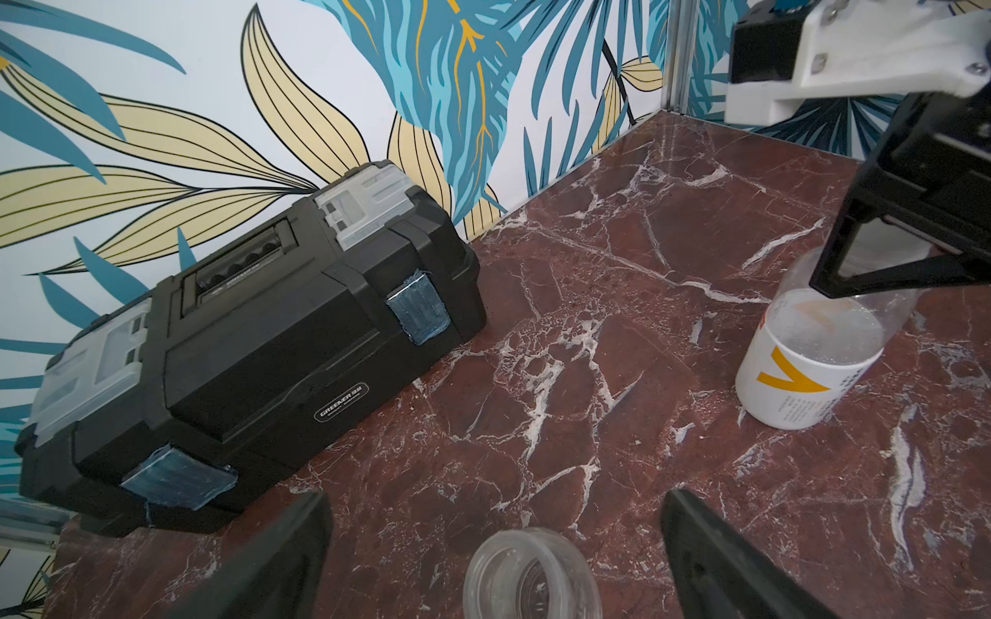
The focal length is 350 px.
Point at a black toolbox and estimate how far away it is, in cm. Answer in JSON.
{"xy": [256, 344], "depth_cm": 29.9}
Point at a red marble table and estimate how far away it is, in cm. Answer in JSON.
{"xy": [589, 269], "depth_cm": 48.1}
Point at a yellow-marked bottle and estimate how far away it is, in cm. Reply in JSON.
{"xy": [803, 364], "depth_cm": 24.5}
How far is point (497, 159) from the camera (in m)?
0.580
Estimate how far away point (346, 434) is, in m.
0.422
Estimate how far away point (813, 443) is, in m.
0.299
